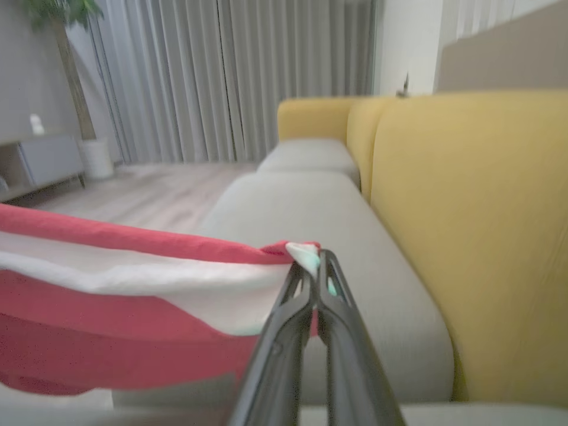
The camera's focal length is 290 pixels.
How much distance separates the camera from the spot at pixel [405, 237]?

767 millimetres from the camera.

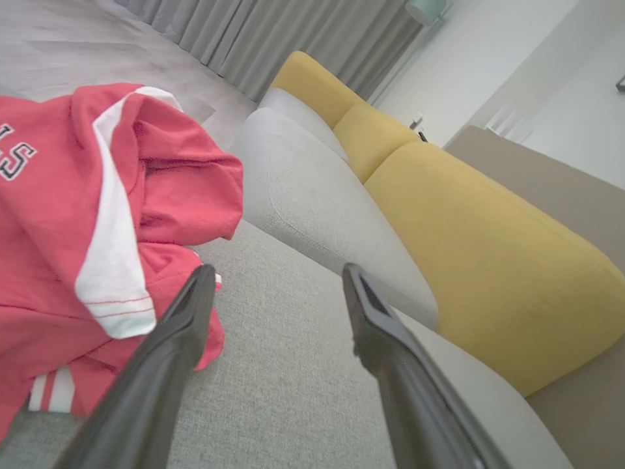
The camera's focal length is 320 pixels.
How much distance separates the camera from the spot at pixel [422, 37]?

3182 millimetres from the camera.

